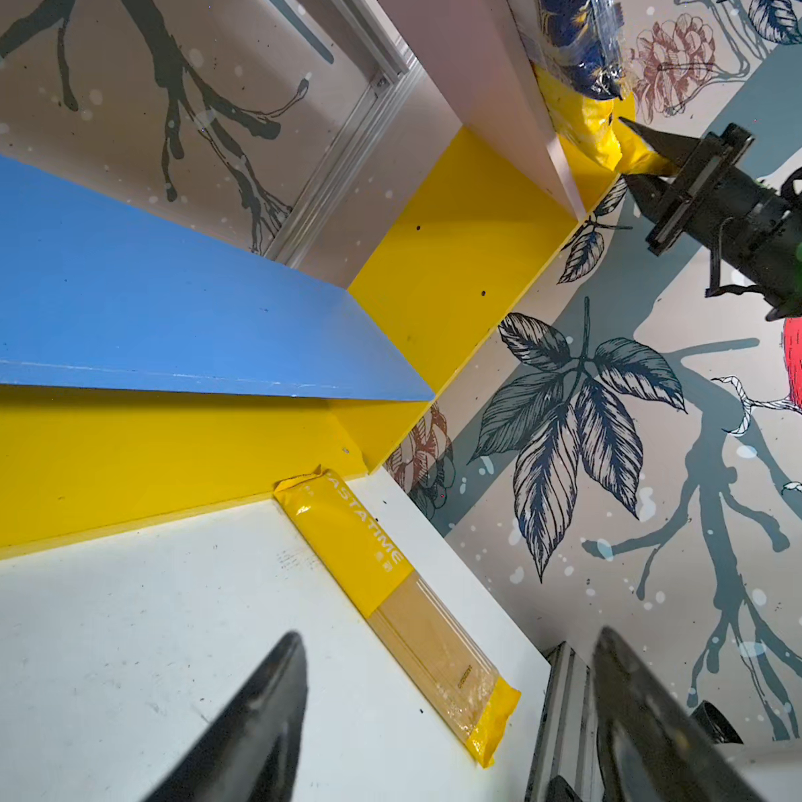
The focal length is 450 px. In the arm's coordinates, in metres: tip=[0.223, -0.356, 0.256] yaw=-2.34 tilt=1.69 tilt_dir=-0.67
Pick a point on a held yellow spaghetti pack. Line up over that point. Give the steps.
Held yellow spaghetti pack: at (586, 128)
Where the gripper would land: below the image
Gap right in the image ≈ -0.013 m
Gap up in the image ≈ 0.260 m
Image right, in the arm's axes = (cos(yaw), sin(yaw)) = (cos(-2.34), sin(-2.34)) = (-0.696, -0.718)
Image up, in the arm's axes = (-sin(yaw), cos(yaw)) = (0.718, -0.696)
Move = gap right · image right + gap up · image up = -0.013 · (-0.696, -0.718) + 0.260 · (0.718, -0.696) = (0.196, -0.172) m
Goal = tip + move = (0.223, -0.356) + (0.196, -0.172) = (0.419, -0.528) m
Length of the move = √(0.196² + (-0.172)²) = 0.261 m
Lined up already (within 0.02 m)? 0.261 ≥ 0.02, so no
